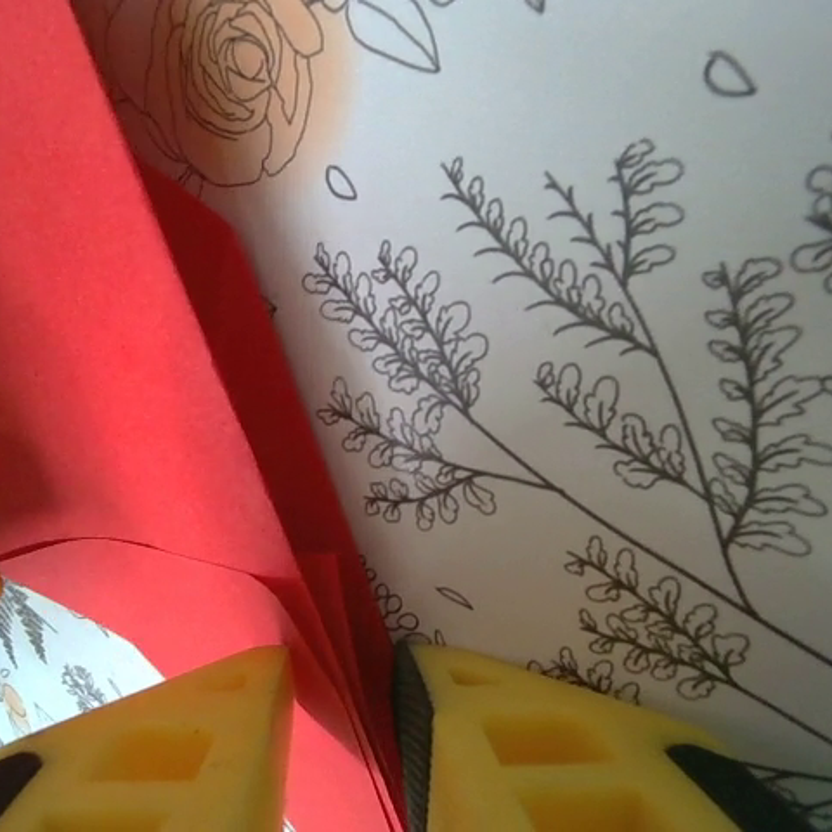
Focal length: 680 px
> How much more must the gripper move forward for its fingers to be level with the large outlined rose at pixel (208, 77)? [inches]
0.8 inches
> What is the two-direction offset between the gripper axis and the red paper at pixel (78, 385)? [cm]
3.8 centimetres to the left; 3.5 centimetres up
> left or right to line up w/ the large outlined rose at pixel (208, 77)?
left
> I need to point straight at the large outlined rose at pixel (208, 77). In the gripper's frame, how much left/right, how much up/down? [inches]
0.7 inches to the left; 2.9 inches up
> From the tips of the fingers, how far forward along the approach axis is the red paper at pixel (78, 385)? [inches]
0.7 inches
